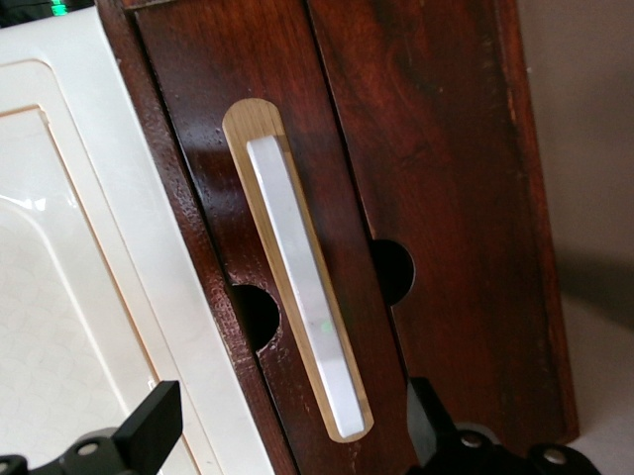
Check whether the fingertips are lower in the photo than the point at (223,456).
no
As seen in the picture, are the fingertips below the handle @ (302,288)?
yes
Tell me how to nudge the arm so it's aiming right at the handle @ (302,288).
0.4 cm right, then 2.7 cm up
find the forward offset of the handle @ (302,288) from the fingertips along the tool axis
about 2.4 cm
